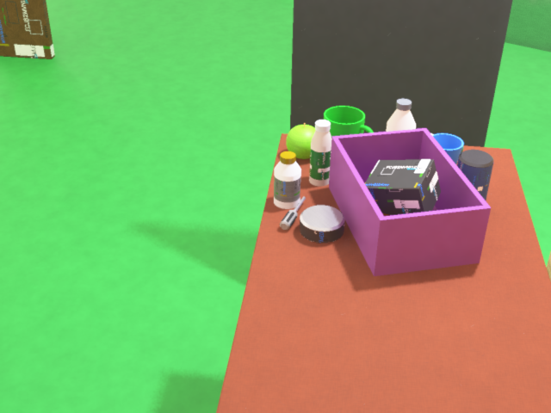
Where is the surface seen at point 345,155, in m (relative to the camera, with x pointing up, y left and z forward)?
(0.098, -0.134, 1.420)

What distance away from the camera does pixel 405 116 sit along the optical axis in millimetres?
1510

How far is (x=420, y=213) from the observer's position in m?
1.257

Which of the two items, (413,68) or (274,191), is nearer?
(274,191)

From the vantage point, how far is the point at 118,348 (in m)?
2.315

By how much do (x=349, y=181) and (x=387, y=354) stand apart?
1.209ft

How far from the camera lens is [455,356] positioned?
1.145 m

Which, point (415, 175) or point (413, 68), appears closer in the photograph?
point (415, 175)

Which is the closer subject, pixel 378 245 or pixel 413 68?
pixel 378 245

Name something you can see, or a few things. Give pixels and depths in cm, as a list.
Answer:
- can (322, 224): 137.6 cm
- screwdriver (290, 217): 141.8 cm

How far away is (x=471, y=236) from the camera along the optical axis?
4.270 ft

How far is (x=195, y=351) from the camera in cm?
231.1

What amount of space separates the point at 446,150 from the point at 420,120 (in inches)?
21.66

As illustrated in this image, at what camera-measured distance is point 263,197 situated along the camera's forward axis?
305.1 centimetres

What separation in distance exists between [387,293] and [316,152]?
372 mm

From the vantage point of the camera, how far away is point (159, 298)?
99.16 inches

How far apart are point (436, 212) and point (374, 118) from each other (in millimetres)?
850

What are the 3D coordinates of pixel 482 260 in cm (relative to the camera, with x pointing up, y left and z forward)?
(-9.8, -37.6, 134.9)
